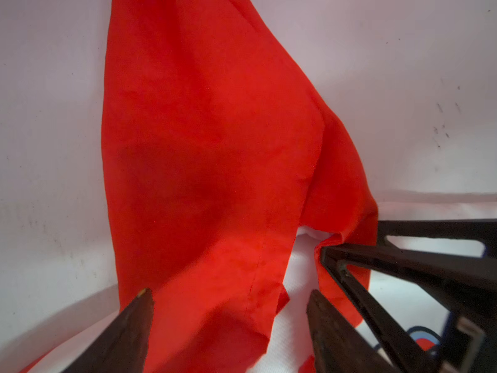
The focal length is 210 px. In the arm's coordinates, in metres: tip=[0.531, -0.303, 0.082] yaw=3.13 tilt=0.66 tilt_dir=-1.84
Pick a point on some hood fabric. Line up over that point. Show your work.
Hood fabric: at (202, 161)
Going straight down, the gripper lands at: (211, 272)
Error right in the image: about -0.009 m
Error up in the image: about 0.074 m
Image right, in the arm's axes = (cos(yaw), sin(yaw)) = (cos(3.13), sin(3.13)) = (-1.000, 0.012)
Image up, in the arm's axes = (-sin(yaw), cos(yaw)) = (-0.012, -1.000)
Move = error right * image right + error up * image up = -0.009 * (-1.000, 0.012) + 0.074 * (-0.012, -1.000) = (0.008, -0.074) m
Target = tip + move = (0.531, -0.303) + (0.008, -0.074) = (0.539, -0.377) m
Length of the move = sqrt(0.008^2 + (-0.074)^2) = 0.074 m
Lined up before the move (within 0.02 m)? 0.074 >= 0.02, so no
